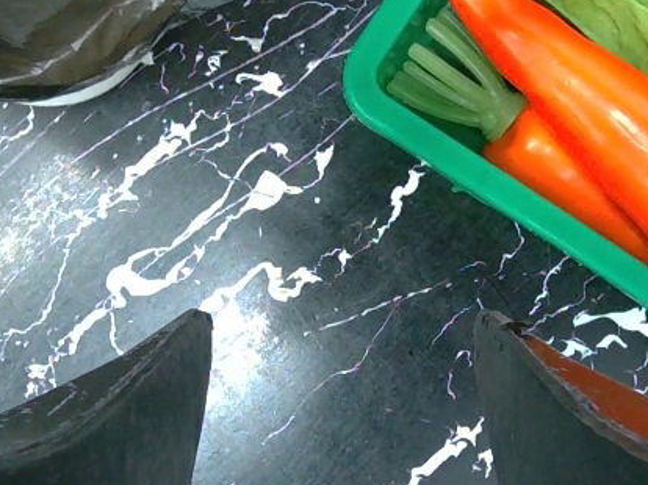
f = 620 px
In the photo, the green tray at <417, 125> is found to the right of the gripper.
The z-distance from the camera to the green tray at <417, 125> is 21.5 cm.
